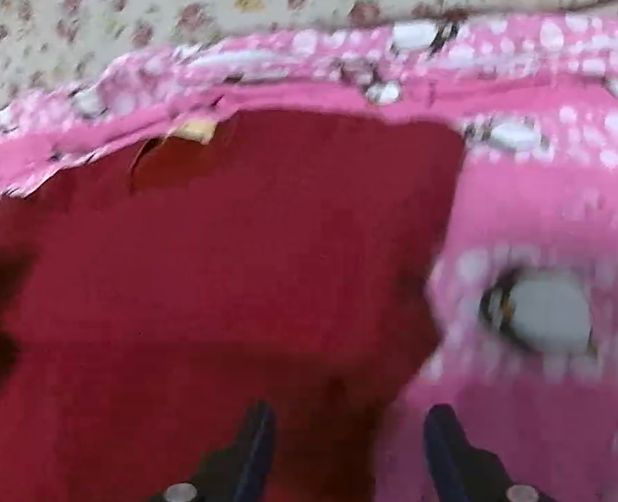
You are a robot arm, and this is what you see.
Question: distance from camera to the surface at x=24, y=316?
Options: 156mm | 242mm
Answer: 242mm

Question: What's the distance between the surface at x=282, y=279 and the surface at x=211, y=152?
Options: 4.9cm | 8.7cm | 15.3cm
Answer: 15.3cm

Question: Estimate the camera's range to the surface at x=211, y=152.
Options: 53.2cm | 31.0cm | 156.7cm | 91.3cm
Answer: 31.0cm

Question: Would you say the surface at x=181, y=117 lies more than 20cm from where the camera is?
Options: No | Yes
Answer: Yes

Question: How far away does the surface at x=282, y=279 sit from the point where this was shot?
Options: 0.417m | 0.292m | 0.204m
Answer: 0.204m

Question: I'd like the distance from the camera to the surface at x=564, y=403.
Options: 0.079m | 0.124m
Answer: 0.124m

